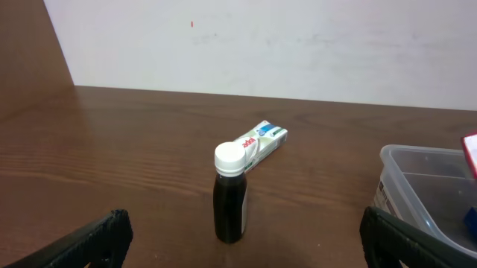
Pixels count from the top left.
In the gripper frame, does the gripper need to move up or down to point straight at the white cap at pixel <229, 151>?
In the gripper's own frame, the vertical direction toward the white cap at pixel <229, 151> is down.
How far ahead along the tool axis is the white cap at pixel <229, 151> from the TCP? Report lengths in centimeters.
Along the tool axis, the white cap at pixel <229, 151> sits beyond the tool tip by 13.0 cm.
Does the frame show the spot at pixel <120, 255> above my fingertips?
No.
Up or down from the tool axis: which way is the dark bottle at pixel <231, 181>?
In the gripper frame, pointing straight at the dark bottle at pixel <231, 181> requires the gripper to move down.
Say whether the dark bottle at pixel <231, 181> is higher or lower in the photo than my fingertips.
The dark bottle at pixel <231, 181> is higher in the photo.
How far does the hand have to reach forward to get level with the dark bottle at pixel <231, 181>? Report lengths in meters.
Only counting the approach direction, the dark bottle at pixel <231, 181> is forward of the fingertip plane by 0.119 m.
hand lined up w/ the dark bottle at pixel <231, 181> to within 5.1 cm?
No
